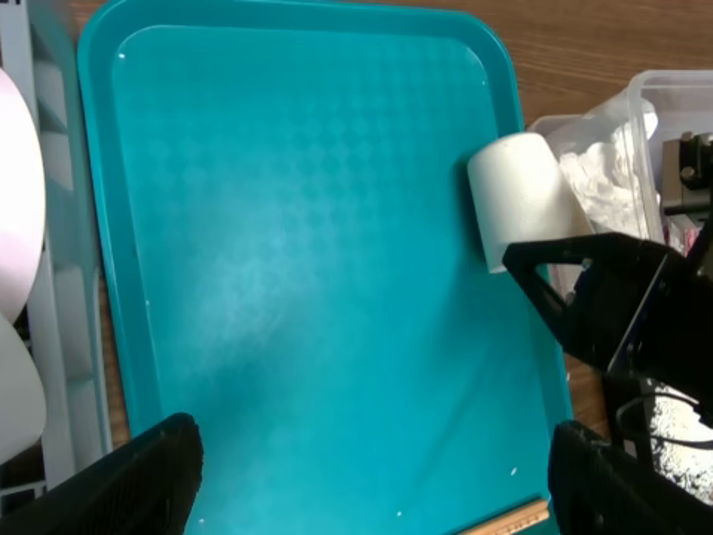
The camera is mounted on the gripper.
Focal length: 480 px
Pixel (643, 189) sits 30.2 centimeters from the camera.
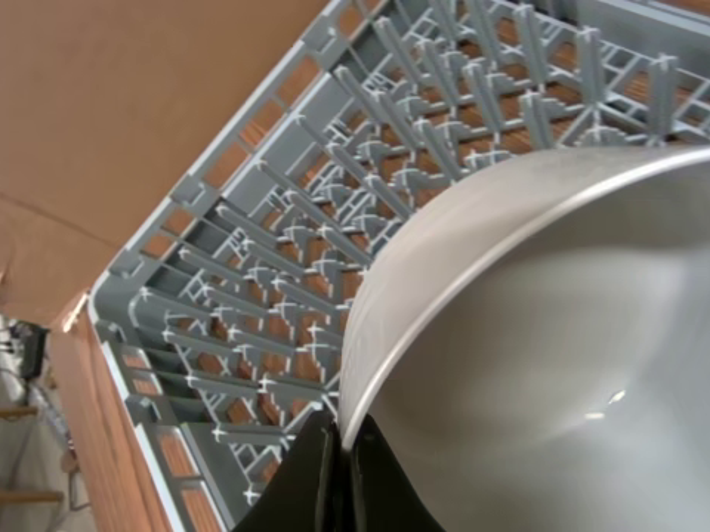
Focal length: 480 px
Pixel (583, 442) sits 16.1 centimeters from the camera.
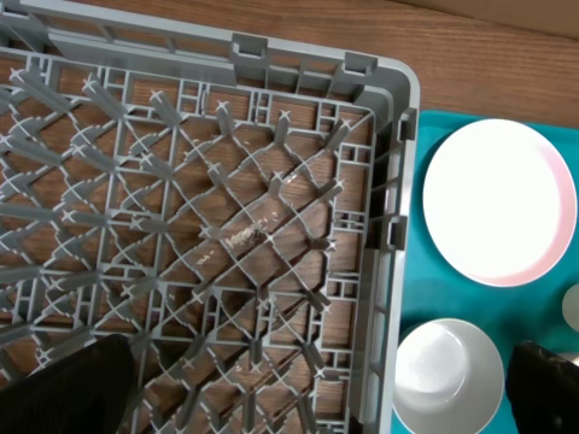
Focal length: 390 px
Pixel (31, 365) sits 37.9 centimeters from the camera.
